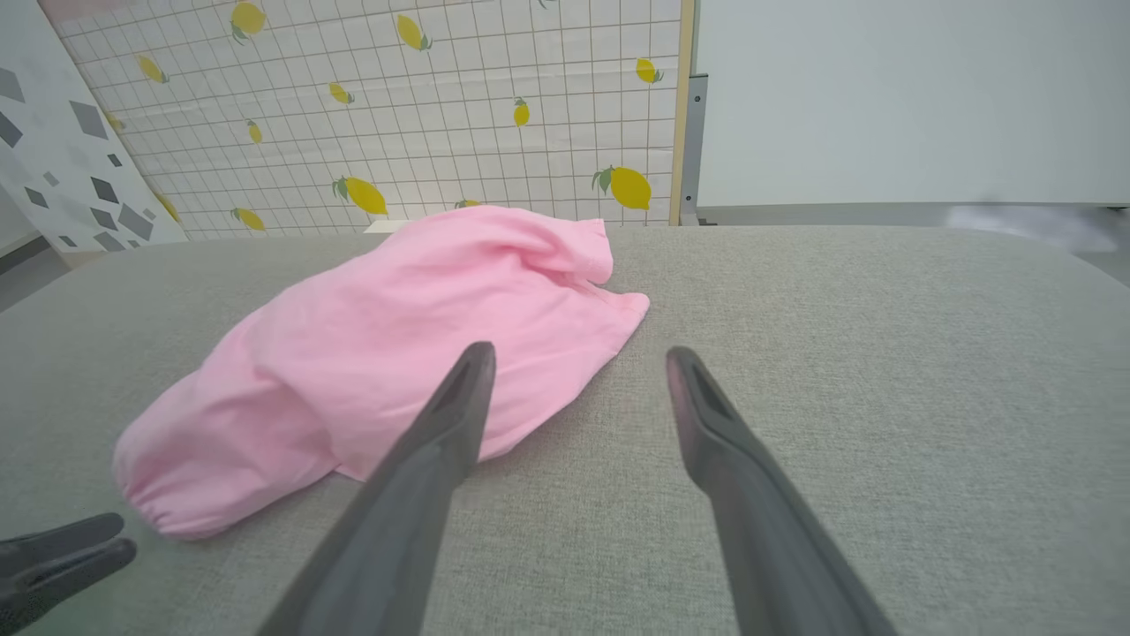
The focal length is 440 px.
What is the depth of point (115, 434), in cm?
24.7
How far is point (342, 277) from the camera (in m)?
0.218
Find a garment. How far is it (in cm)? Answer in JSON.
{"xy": [304, 396], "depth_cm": 18.5}
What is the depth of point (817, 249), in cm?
35.6
